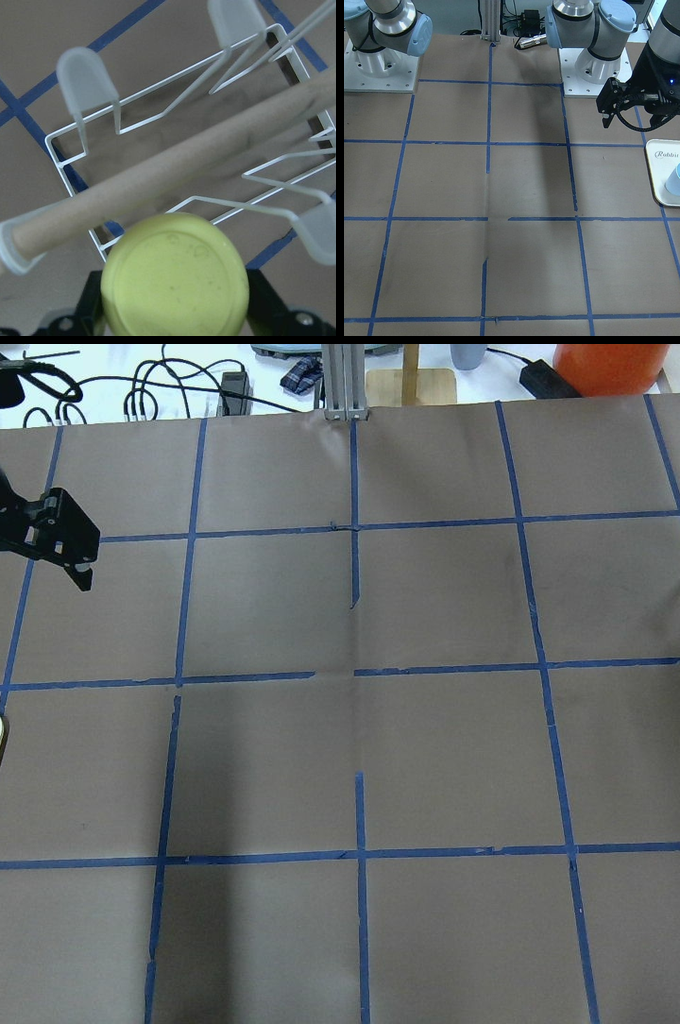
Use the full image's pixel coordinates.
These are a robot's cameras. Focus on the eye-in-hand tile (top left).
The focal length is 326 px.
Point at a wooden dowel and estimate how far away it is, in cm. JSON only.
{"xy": [204, 144], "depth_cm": 11.1}
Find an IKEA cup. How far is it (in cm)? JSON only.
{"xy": [174, 277], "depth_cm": 13.1}
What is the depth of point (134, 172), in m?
0.112
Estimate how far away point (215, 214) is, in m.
0.284
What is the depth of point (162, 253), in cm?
13.3
